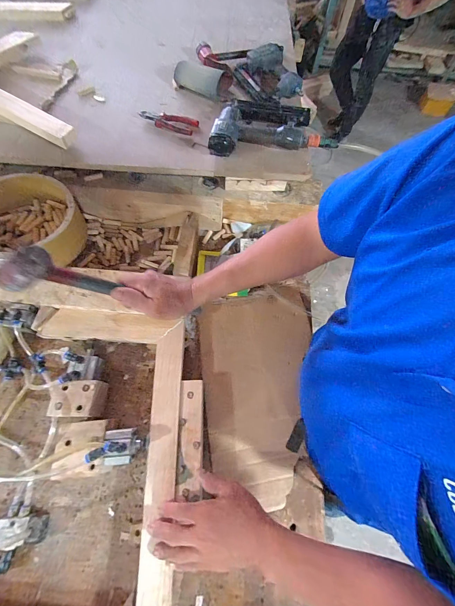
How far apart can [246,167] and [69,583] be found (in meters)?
0.83

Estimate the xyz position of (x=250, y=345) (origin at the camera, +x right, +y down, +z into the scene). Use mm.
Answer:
(56, 90, 670)

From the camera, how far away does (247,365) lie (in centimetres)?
65.8

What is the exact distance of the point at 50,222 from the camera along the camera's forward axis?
2.246 feet

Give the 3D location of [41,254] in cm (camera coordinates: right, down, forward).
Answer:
(-23.2, -6.6, 34.8)

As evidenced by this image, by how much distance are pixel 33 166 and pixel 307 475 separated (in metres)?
0.93

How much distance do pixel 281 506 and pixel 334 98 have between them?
2.68 m

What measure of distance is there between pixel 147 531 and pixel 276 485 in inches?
8.99

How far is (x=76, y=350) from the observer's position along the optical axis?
2.155 ft

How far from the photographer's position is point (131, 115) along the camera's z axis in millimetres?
701

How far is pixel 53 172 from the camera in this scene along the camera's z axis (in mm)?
678

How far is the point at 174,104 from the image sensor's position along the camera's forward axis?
2.404ft

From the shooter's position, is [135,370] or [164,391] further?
[135,370]

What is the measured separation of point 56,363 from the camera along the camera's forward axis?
0.64 metres

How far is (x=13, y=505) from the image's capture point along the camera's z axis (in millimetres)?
545

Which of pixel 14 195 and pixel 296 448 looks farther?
pixel 14 195

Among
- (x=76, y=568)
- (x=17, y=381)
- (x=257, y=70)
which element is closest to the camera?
(x=76, y=568)

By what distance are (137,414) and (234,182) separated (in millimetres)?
575

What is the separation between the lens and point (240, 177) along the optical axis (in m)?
0.66

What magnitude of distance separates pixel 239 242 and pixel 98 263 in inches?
14.50

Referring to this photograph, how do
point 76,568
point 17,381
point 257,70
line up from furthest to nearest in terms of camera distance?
point 257,70, point 17,381, point 76,568

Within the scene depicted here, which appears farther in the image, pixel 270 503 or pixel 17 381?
pixel 17 381

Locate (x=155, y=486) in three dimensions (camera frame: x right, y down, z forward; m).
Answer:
(-0.119, 0.298, 0.518)
